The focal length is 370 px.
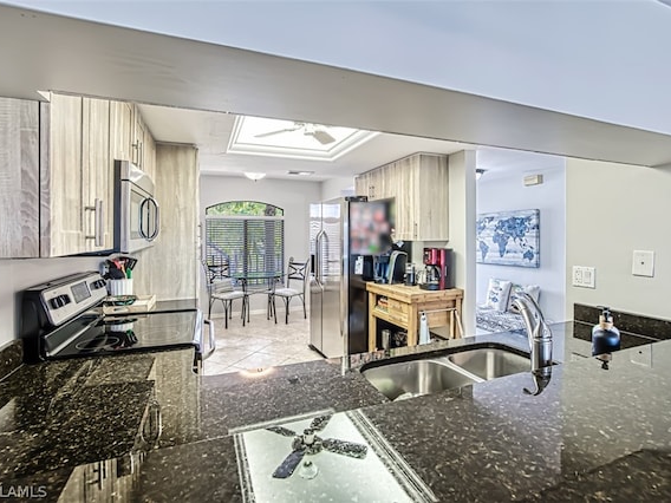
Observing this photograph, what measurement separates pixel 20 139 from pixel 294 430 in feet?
3.41

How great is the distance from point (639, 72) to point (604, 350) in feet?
3.51

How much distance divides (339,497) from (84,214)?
4.16 ft

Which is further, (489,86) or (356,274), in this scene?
(356,274)

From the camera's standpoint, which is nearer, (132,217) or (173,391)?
(173,391)

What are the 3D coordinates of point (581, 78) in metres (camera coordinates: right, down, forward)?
(0.67, -0.47, 0.99)

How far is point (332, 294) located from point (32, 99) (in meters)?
3.54

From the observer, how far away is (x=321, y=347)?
451 centimetres

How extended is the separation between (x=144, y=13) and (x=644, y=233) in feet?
7.40

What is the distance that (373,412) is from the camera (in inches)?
34.7

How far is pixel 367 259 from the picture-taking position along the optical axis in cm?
437

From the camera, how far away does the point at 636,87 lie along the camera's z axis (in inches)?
42.8

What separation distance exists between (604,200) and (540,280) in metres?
3.55

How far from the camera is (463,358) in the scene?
1735 mm

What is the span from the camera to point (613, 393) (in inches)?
39.3

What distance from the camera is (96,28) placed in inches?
22.9

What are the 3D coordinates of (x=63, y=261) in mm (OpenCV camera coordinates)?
(-1365, 50, 1865)

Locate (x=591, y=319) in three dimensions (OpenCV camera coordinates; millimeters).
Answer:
(1449, 384, 2052)

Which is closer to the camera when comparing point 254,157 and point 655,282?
point 655,282

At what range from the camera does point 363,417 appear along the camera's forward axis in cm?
87

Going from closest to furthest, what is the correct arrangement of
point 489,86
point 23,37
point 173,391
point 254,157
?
point 23,37 < point 489,86 < point 173,391 < point 254,157

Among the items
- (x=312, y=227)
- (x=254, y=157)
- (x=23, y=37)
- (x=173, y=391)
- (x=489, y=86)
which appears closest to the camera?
(x=23, y=37)

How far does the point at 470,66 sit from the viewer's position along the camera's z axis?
834 millimetres
